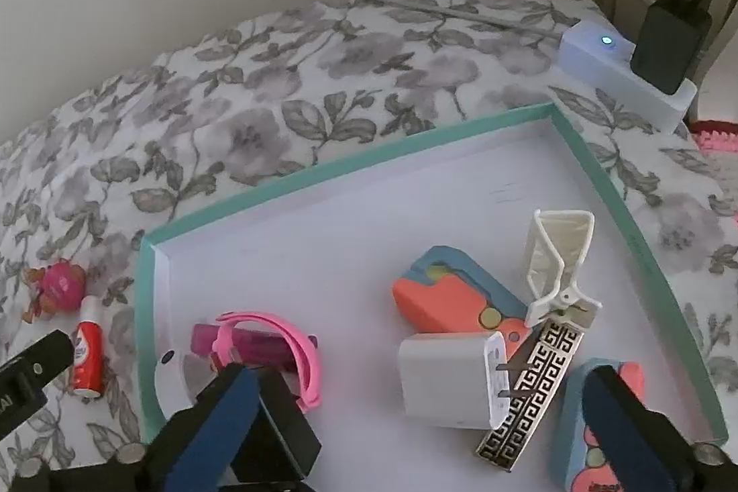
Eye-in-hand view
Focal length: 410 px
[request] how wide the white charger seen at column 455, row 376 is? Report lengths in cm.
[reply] It's about 4.6cm across.
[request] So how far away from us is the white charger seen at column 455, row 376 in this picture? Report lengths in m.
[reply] 0.164m.
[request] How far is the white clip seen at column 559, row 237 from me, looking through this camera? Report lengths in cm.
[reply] Depth: 18.5cm.
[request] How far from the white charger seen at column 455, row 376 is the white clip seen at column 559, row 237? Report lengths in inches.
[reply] Looks like 3.1in.
